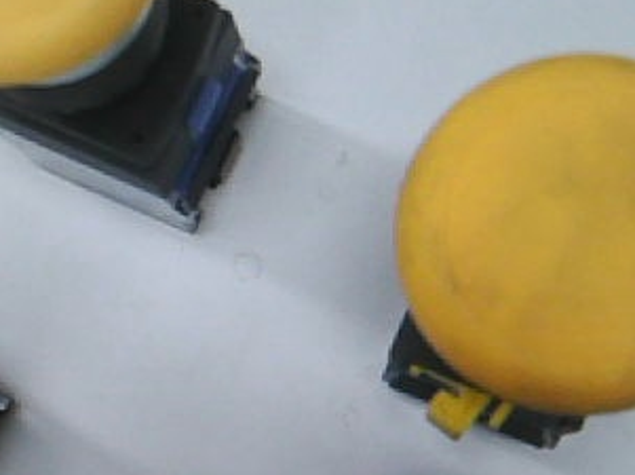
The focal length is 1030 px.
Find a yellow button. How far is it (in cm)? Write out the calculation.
Pixel: (585, 224)
Edges: (541, 61), (627, 407)
Size in pixels = √((627 - 541)² + (407 - 61)²) = 357 px
Real size ≈ 3.8 cm
Depth = focal length × real size / size in pixels = 1030 × 3.8 / 357 = 11.0 cm
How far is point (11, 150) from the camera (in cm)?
19.5
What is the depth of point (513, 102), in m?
0.109
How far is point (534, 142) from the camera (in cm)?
10.8
